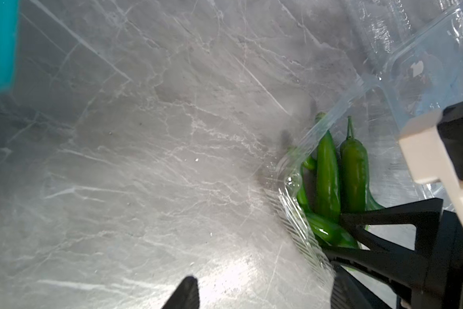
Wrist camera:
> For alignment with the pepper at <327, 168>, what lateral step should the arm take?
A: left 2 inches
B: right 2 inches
B
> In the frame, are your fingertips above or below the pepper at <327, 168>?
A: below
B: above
A
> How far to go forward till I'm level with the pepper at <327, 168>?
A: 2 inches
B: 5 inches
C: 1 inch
B
